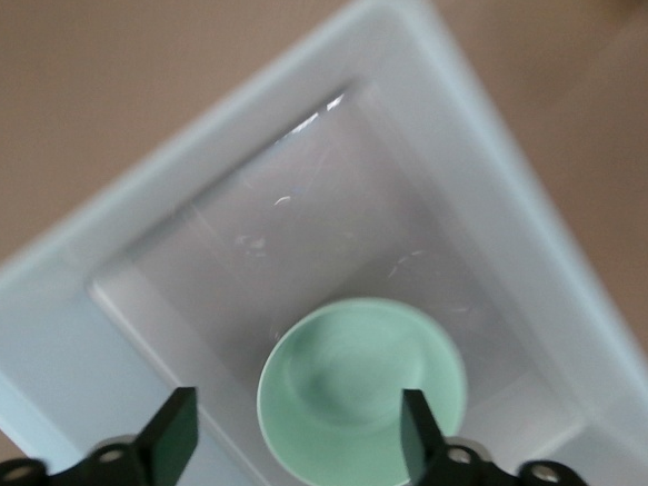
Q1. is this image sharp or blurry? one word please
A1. blurry

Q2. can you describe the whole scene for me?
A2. a pale, whitish plastic bin sits at an angle on a plain brown surface, with a round mint green container inside it. two black gripper fingers reach in from the bottom edge of the view.

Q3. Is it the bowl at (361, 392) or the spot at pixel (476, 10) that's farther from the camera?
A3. the bowl at (361, 392)

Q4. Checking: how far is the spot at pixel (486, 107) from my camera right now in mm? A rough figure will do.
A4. 266 millimeters

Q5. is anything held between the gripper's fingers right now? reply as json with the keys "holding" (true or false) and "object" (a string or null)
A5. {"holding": false, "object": null}

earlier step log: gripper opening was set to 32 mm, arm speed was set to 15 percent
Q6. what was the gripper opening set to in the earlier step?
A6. the gripper opening was set to 32 mm.

